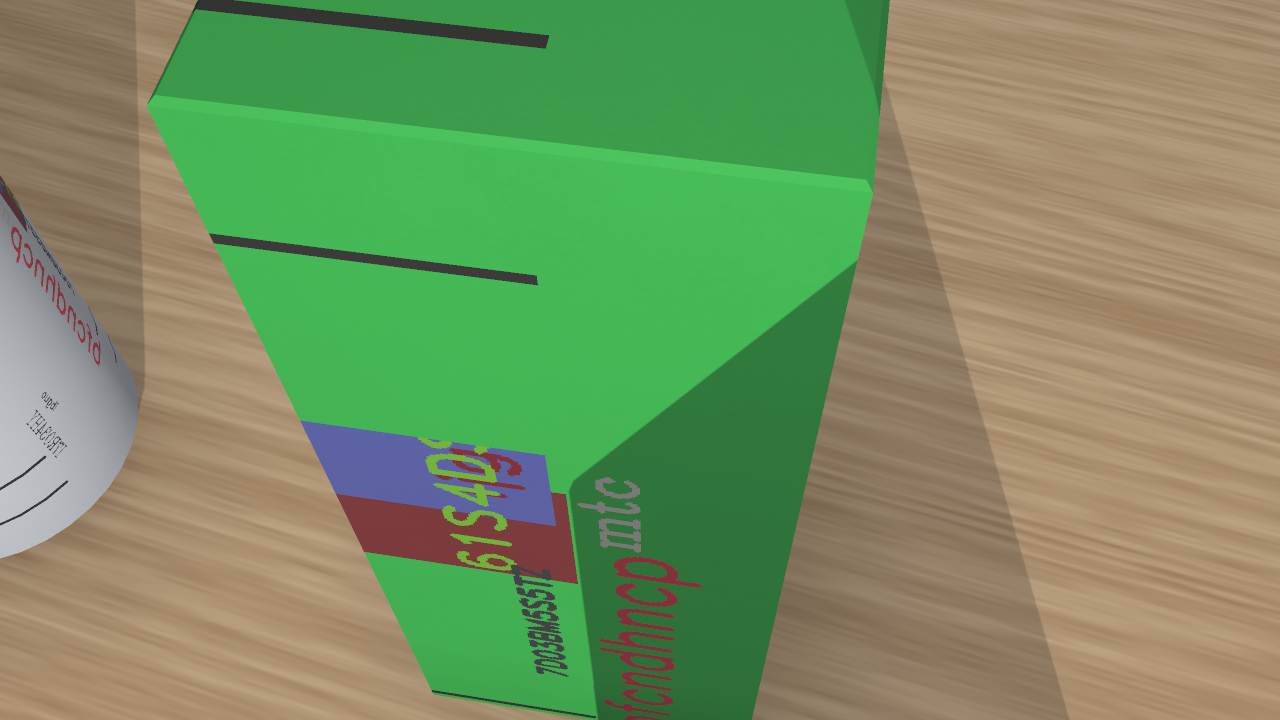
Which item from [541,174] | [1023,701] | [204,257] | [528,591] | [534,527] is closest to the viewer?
[541,174]

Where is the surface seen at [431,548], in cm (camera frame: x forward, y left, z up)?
(21.3, 3.5, -3.1)

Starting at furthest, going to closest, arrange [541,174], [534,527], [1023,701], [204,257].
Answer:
[204,257] > [1023,701] > [534,527] > [541,174]

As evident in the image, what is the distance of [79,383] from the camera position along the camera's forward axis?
0.289m

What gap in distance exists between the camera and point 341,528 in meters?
0.312

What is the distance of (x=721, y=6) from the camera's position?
131 mm

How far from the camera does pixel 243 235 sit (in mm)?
142

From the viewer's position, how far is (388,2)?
13.2 centimetres

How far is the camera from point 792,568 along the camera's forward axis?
0.305 metres

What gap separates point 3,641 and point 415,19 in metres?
0.232

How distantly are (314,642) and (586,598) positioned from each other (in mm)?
103

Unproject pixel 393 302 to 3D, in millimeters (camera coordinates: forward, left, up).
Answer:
(149, 29, 7)

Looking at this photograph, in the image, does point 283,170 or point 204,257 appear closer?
point 283,170

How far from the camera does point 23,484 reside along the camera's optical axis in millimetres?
286

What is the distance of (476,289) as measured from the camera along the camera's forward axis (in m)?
0.144

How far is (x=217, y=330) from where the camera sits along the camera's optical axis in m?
0.342

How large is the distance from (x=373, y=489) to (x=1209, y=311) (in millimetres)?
244

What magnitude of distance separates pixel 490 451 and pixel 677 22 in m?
0.072

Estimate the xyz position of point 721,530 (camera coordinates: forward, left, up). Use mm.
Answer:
(188, -12, -25)

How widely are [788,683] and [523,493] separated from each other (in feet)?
0.414

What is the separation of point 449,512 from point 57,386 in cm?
12.9

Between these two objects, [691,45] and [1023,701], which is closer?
[691,45]
